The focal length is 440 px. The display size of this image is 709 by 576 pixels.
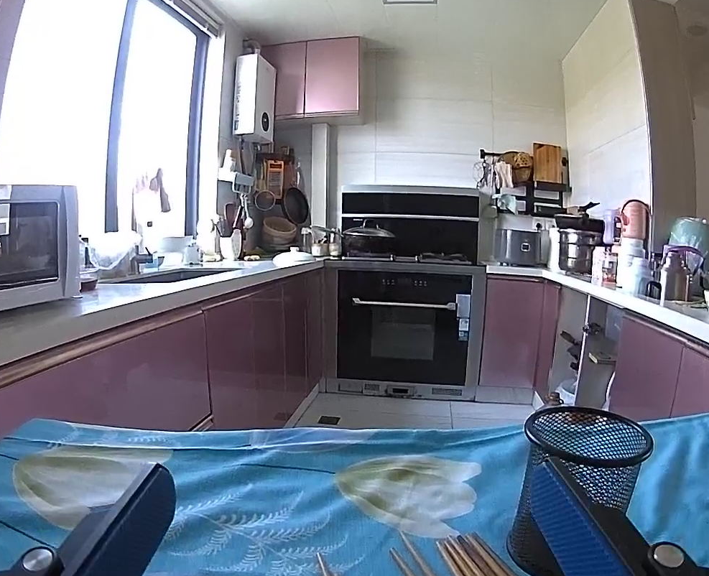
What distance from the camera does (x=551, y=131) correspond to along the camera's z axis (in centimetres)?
265.4

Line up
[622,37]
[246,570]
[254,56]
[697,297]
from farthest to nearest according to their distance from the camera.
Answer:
1. [254,56]
2. [622,37]
3. [697,297]
4. [246,570]

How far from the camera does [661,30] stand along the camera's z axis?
4.546 ft

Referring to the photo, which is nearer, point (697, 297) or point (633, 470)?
point (633, 470)

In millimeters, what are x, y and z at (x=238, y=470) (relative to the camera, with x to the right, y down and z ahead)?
(-102, 158, 355)

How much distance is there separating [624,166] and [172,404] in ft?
6.885

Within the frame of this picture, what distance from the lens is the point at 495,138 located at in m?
2.734

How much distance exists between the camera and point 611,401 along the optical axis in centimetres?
127.4

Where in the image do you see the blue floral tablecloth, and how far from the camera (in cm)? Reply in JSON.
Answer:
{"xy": [259, 522], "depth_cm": 28.6}

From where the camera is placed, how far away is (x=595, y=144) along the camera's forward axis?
6.984 feet

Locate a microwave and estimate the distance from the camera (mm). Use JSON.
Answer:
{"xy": [19, 245], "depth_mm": 679}

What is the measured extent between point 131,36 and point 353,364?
2.110 m

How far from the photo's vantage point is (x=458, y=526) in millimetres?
288

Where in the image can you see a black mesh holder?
(610, 471)

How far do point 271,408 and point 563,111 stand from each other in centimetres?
260.9

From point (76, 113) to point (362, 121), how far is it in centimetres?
187.8

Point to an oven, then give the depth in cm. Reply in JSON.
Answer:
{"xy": [405, 322], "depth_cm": 243.5}

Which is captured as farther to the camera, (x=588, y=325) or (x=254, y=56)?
(x=254, y=56)

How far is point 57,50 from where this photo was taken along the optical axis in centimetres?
117.6

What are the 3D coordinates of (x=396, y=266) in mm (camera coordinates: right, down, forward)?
(229, -120, 2396)

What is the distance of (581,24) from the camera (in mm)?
1966
